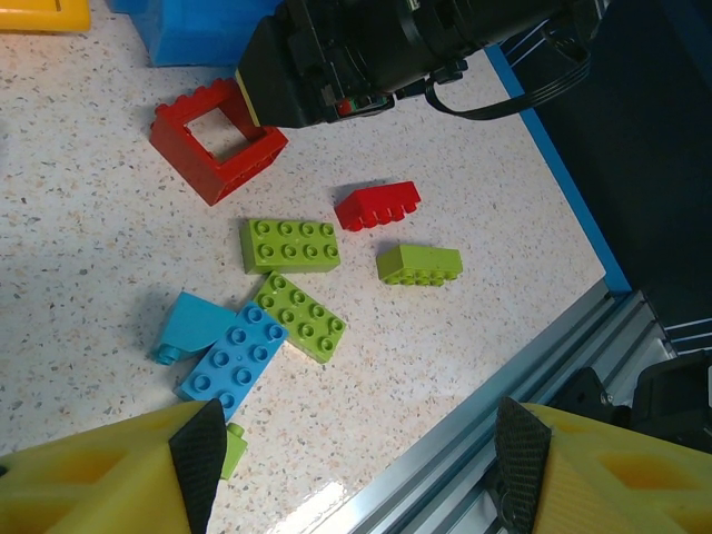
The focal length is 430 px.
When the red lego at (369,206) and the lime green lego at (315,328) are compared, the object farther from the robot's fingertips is the red lego.
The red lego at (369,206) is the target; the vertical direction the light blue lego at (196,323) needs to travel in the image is up.
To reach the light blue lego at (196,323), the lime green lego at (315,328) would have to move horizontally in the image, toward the left.
